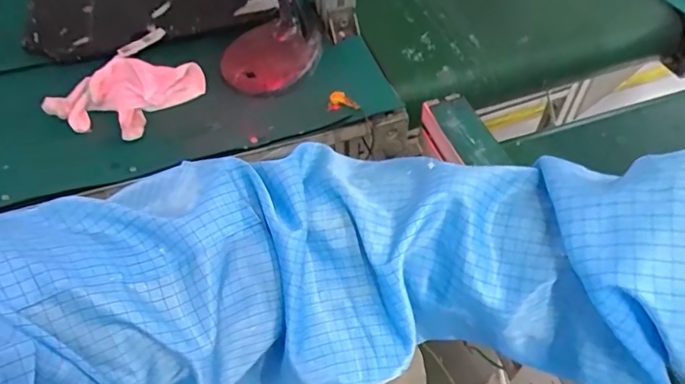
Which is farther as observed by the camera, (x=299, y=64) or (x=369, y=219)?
(x=299, y=64)

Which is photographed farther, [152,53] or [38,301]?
[152,53]

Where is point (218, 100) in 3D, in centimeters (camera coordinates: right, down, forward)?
(-14.4, -10.6, 60.5)

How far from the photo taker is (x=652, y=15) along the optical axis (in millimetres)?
683

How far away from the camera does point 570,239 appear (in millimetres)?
197

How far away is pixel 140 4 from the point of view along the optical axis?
691 millimetres

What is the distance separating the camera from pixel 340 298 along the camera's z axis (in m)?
0.27

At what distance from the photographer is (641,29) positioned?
26.63 inches

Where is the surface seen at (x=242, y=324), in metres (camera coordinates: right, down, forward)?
(-0.050, 0.066, 0.258)

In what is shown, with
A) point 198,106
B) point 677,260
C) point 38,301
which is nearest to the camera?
point 677,260

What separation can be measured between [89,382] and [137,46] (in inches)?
20.18

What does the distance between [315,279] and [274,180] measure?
5.5cm

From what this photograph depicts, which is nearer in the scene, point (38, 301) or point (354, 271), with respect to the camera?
point (38, 301)

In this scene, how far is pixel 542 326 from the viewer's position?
24.1cm

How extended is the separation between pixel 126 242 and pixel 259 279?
0.06m

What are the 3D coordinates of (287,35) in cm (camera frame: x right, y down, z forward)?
(-6.8, -19.2, 64.2)

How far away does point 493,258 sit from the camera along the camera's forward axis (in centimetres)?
23.1

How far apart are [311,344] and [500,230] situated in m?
0.11

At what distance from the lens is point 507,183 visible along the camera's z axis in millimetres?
239

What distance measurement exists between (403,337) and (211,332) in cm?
9.1

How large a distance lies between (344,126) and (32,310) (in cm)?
40.5

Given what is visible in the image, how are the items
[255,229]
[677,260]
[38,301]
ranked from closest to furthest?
[677,260] → [38,301] → [255,229]

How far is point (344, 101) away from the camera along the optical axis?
1.892 ft
